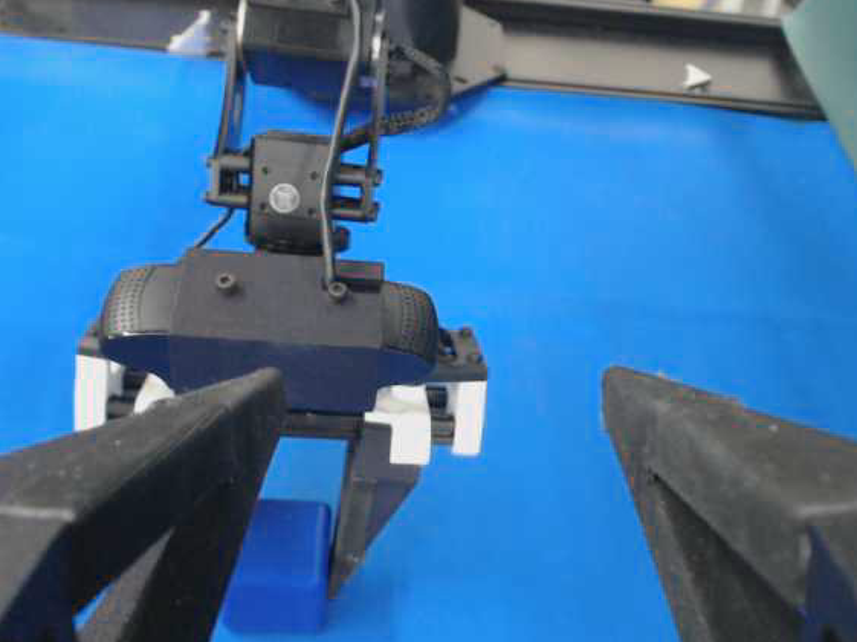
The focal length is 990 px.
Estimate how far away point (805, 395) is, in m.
0.556
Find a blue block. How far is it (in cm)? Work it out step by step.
Position in the image: (277, 590)
Edges: (274, 632), (281, 501)
Span in pixels = √((281 - 274)² + (632 - 501)²) = 131 px
True span ≈ 5.2 cm
Depth = focal length · true span / span in pixels = 990 · 5.2 / 131 = 39.3 cm
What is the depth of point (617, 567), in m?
0.452
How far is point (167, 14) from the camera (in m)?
0.806
